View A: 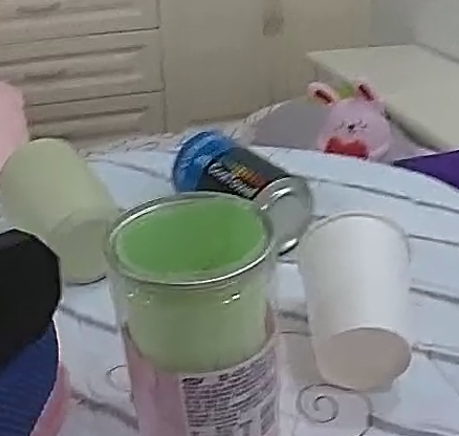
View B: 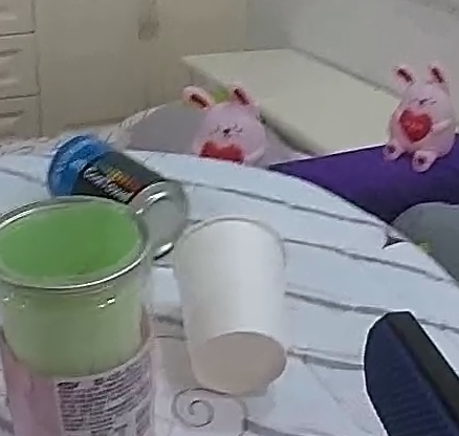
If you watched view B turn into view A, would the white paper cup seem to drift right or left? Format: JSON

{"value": "right"}

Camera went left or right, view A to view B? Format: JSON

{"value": "right"}

